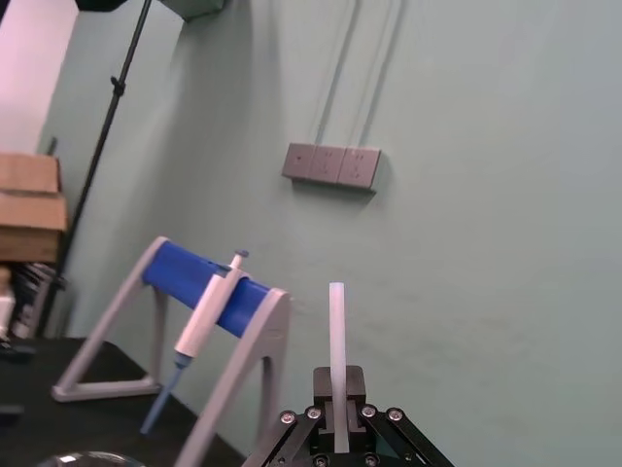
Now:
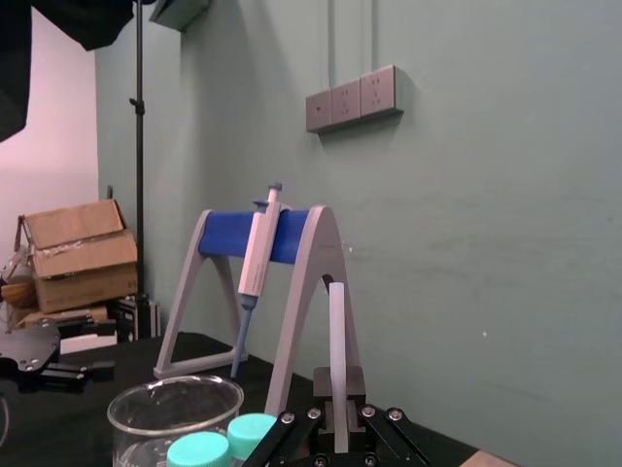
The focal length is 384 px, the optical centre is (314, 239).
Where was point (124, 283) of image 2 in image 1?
[39, 249]
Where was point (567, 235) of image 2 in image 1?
[483, 358]
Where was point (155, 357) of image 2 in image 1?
[58, 369]
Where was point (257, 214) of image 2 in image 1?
[216, 277]
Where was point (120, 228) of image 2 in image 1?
[54, 190]
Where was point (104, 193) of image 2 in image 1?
[45, 142]
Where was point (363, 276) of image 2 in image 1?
[295, 330]
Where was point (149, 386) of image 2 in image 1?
[61, 459]
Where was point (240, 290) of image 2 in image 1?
[178, 348]
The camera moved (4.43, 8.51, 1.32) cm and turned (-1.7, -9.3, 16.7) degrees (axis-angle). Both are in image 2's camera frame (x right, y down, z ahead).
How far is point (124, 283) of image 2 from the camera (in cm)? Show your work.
Same point in image 1: (39, 249)
Lens distortion: small
With the camera's turn undone = (39, 249) rotated by (1.7, 9.3, -16.7) degrees = (135, 300)
Disparity in y = 300 - 283 = 17 px
Pixels from centre = 300 - 239 = 61 px
Depth = (focal length · move down - pixels from centre · move ahead) / disparity = (384 · 8.51 - 61 · 1.32) / 17 = (3267.84 - 80.52) / 17 = 3187.32 / 17 = 187.5 cm
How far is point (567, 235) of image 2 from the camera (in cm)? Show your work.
Same point in image 1: (483, 358)
Lens distortion: small
With the camera's turn undone = (483, 358) rotated by (1.7, 9.3, -16.7) degrees = (591, 289)
Disparity in y = 289 - 235 = 54 px
Pixels from centre = 289 - 239 = 50 px
Depth = (focal length · move down - pixels from centre · move ahead) / disparity = (384 · 8.51 - 50 · 1.32) / 54 = (3267.84 - 66) / 54 = 3201.84 / 54 = 59.3 cm
